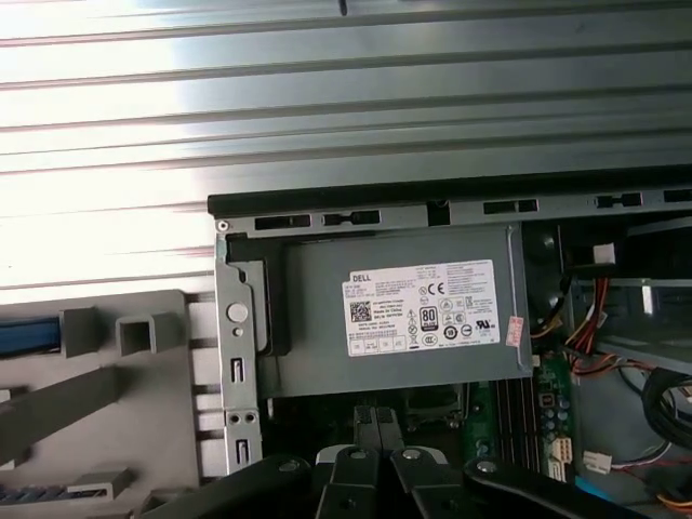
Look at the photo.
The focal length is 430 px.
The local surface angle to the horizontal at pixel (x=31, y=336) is 89 deg.
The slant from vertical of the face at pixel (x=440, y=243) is 87 deg.
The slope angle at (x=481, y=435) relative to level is 3 deg.
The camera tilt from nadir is 4 deg.
